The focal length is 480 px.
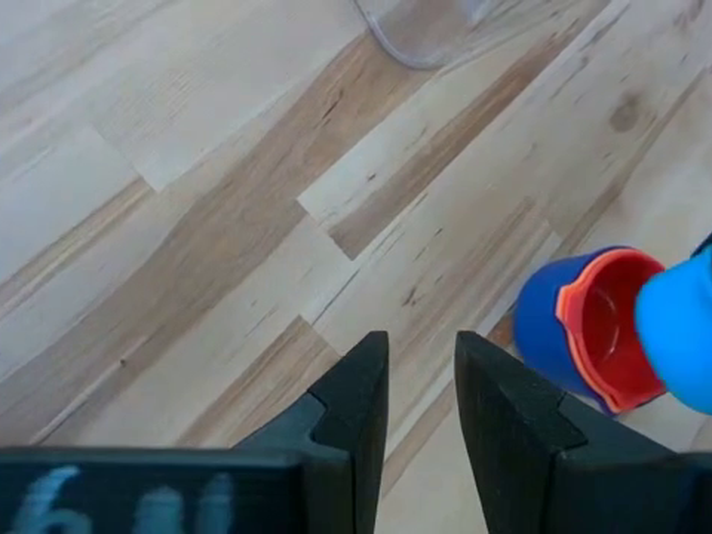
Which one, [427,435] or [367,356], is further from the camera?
[427,435]

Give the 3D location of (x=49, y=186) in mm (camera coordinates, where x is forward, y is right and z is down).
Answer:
(219, -135, -36)

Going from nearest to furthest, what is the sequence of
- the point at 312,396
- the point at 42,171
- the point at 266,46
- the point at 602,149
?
the point at 312,396 → the point at 42,171 → the point at 266,46 → the point at 602,149

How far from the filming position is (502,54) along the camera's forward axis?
0.988ft

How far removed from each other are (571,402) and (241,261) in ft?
0.638

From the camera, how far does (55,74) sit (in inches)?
8.81

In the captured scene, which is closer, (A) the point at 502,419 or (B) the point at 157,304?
(A) the point at 502,419

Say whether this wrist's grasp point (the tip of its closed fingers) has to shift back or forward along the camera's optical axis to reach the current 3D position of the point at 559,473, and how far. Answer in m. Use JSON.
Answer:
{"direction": "back", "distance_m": 0.053}

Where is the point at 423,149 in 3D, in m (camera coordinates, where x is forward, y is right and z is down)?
(0.278, 0.040, -0.068)

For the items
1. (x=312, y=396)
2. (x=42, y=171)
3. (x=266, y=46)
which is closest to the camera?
(x=312, y=396)

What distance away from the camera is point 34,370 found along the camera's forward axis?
0.695 feet

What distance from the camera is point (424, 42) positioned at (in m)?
0.284

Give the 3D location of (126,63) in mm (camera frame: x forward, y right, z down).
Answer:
(233, -108, -96)

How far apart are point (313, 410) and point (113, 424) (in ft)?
0.618

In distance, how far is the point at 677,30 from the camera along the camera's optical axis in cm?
35.5

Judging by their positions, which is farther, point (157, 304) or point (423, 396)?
point (423, 396)

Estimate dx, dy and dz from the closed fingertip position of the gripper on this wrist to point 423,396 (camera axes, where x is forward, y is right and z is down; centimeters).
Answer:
(15.7, 2.1, 5.2)

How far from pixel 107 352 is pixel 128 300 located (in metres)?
0.025

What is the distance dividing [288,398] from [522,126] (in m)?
0.218

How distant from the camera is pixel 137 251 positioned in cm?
22.8

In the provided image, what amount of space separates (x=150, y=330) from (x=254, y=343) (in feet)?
0.156

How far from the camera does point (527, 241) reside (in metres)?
0.295

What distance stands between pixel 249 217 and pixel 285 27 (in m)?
0.105

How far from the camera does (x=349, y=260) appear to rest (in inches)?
10.19

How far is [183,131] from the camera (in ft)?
0.782

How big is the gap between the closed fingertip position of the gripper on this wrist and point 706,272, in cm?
15.8

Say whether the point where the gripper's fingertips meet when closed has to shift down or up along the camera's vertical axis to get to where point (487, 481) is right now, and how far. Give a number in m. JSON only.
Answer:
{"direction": "down", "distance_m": 0.018}
